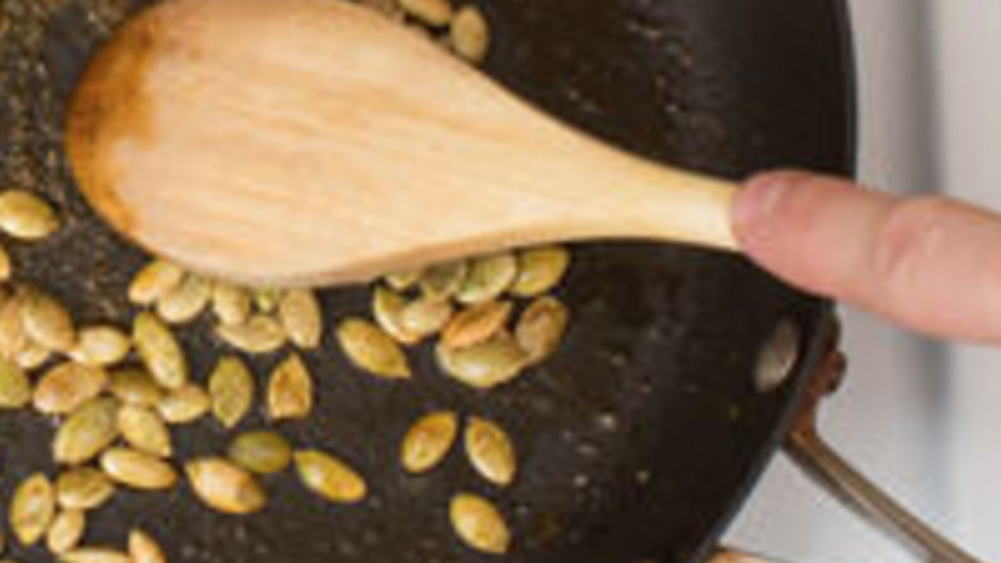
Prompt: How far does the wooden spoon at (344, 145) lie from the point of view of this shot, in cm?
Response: 75.9

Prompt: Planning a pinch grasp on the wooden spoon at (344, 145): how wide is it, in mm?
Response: 52

